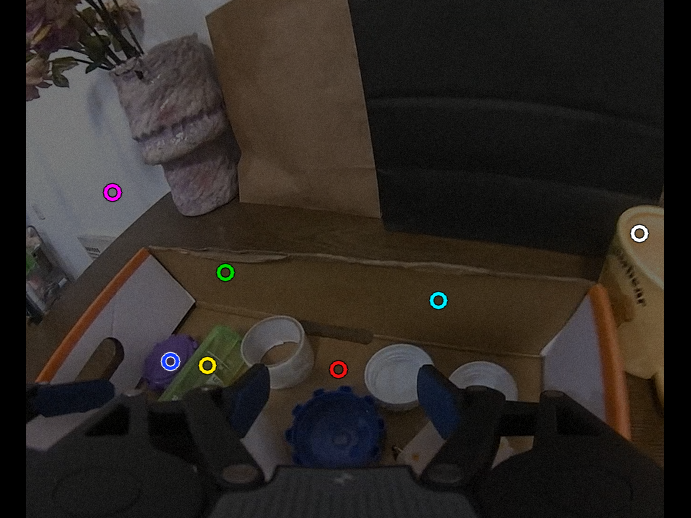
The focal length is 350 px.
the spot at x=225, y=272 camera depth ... 10 inches.
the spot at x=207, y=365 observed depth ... 8 inches.
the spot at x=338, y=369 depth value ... 9 inches.
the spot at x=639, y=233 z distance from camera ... 7 inches.
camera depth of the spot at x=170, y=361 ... 9 inches.
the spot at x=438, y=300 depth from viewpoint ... 8 inches.
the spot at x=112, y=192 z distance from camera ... 28 inches.
